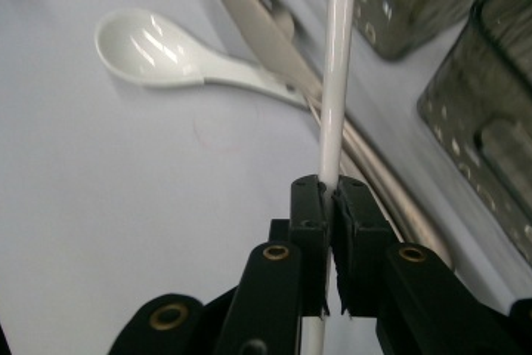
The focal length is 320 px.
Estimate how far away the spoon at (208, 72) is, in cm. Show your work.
Physical span ≈ 12.3 cm
Edges: (96, 30), (294, 104)
Apparent span = √((294 − 96)² + (104 − 30)²) = 211 px
Distance = focal length × physical span ÷ apparent span = 320 × 12.3 ÷ 211 = 18.7 cm
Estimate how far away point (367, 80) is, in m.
0.181
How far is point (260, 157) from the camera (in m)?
0.179
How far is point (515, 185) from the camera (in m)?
0.130
